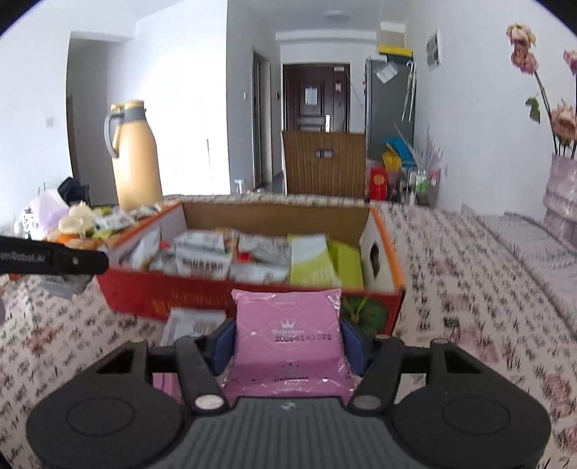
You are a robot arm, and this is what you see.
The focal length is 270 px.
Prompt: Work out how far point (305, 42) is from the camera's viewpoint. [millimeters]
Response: Somewhere near 3520 mm.

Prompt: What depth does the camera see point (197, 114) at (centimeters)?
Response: Depth: 248.5 cm.

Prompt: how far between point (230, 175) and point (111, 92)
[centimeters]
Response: The distance is about 222.1 cm.

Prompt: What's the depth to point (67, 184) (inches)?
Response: It's roughly 69.2 in from the lens.

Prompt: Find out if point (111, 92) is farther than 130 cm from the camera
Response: yes

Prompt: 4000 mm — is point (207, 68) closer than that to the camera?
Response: yes

